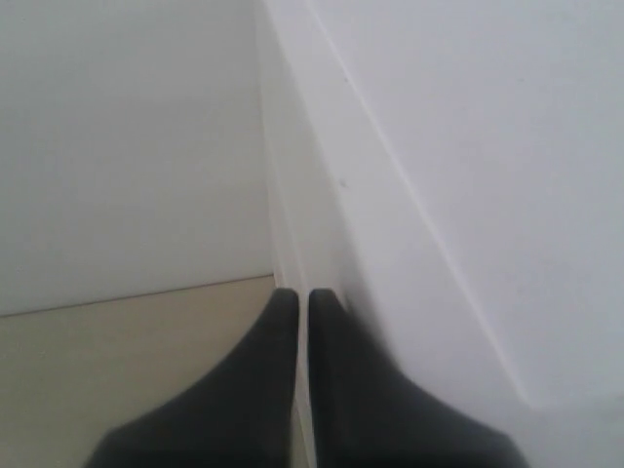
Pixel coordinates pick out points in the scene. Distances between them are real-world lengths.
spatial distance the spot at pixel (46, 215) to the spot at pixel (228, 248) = 4.8in
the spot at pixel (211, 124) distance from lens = 11.2in
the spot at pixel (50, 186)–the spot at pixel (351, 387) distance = 11.0in
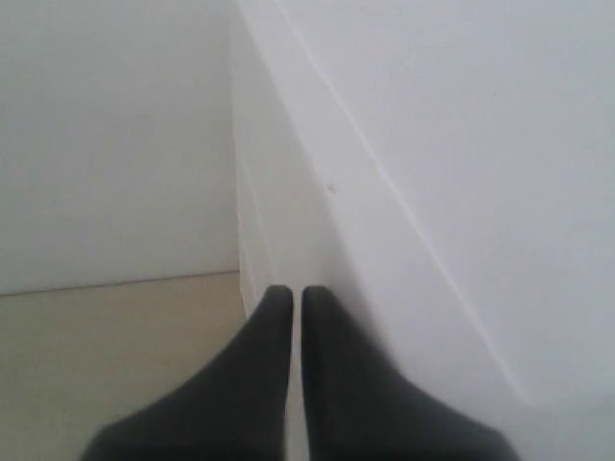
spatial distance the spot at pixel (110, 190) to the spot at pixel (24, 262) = 3.7in
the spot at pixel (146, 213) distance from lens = 13.5in
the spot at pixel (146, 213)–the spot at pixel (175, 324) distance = 3.4in
